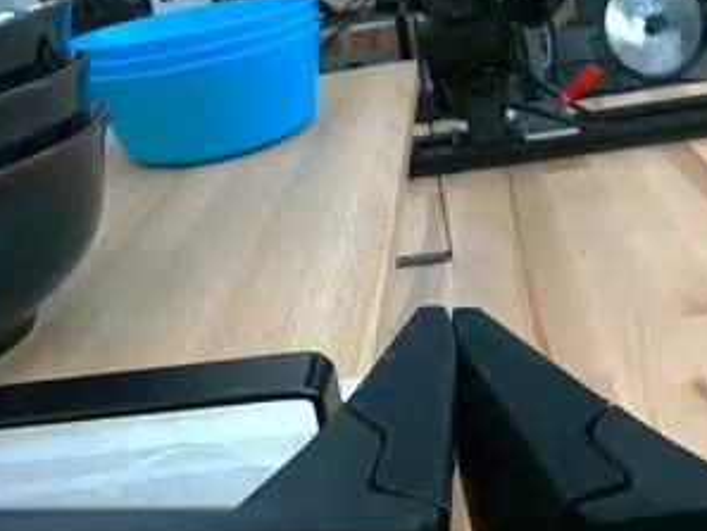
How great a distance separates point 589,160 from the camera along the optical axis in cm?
68.9

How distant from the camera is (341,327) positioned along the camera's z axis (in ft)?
0.66

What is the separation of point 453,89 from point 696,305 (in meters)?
0.34

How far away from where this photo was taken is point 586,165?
0.68m

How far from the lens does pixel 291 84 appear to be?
35.6 cm

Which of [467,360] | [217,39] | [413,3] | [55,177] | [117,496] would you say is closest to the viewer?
[467,360]

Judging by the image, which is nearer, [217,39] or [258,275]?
[258,275]

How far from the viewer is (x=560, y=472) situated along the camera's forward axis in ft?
0.21

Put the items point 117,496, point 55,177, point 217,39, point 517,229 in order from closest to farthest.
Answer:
point 117,496 → point 55,177 → point 217,39 → point 517,229

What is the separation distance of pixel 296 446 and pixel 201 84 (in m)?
0.21

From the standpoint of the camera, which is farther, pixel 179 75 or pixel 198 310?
pixel 179 75

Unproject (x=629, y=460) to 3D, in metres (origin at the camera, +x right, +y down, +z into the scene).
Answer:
(0.023, 0.016, 0.064)

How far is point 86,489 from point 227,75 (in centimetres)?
21.0

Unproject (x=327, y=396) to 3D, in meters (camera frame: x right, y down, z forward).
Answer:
(-0.006, 0.028, 0.172)

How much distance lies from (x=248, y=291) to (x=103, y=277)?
0.194ft

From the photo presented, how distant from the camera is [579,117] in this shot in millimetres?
724

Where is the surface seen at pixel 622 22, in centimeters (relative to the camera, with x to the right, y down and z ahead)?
(138.7, -125.1, 385.9)

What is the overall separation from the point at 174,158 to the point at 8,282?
17.1 cm

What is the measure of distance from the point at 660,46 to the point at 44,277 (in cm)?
420.3

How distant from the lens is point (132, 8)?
0.72m

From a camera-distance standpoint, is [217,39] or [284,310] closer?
[284,310]

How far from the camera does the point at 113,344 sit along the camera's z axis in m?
0.22

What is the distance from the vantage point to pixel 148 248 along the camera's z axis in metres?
0.28
